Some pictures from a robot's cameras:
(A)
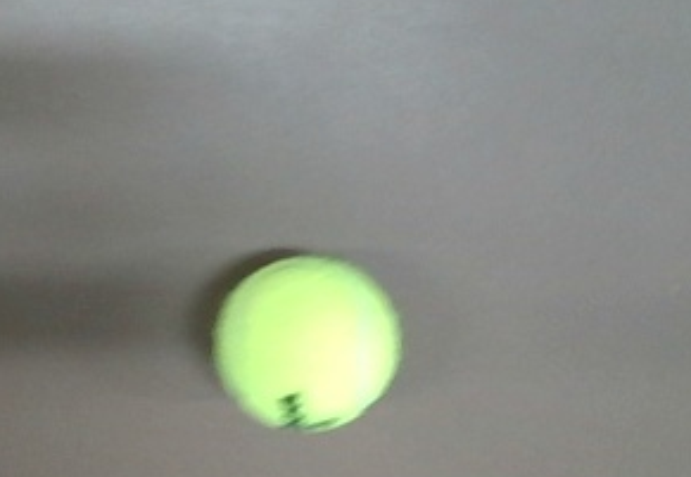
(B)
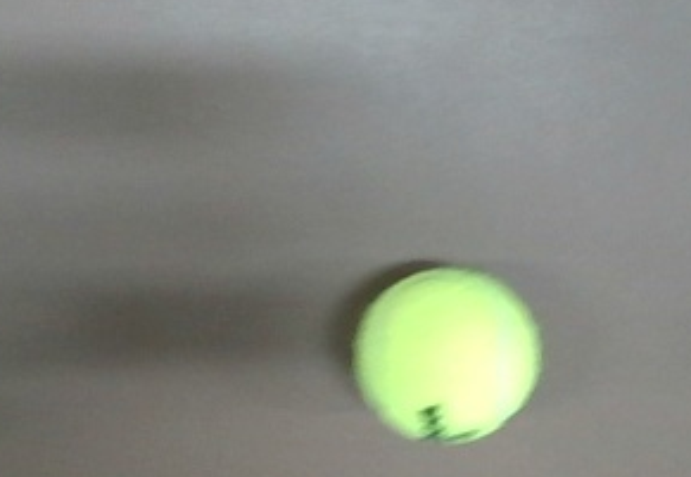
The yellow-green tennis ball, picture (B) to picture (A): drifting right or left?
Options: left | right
left

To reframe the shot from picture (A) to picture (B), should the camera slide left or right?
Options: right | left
left

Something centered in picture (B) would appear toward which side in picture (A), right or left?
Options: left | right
left

